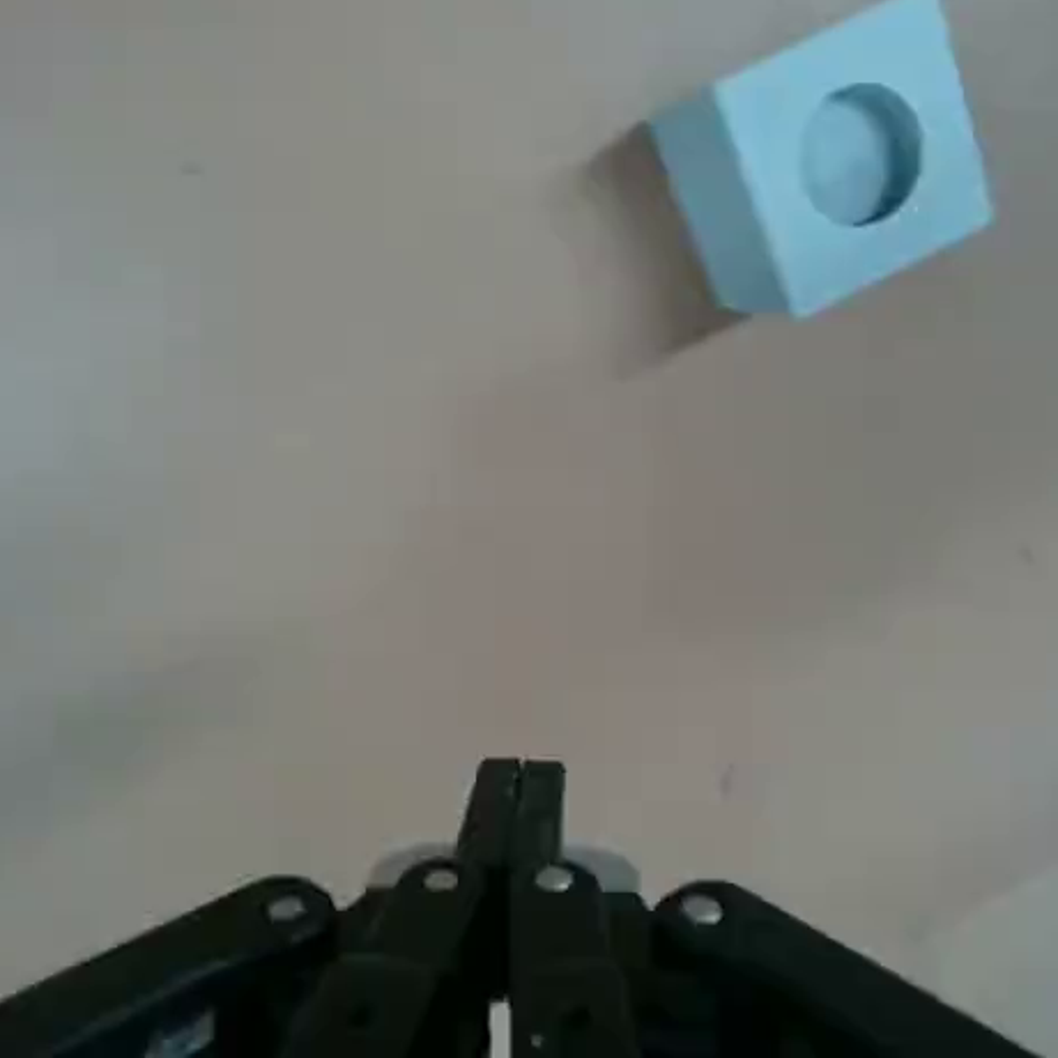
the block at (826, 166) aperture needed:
11 cm
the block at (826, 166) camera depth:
34 cm
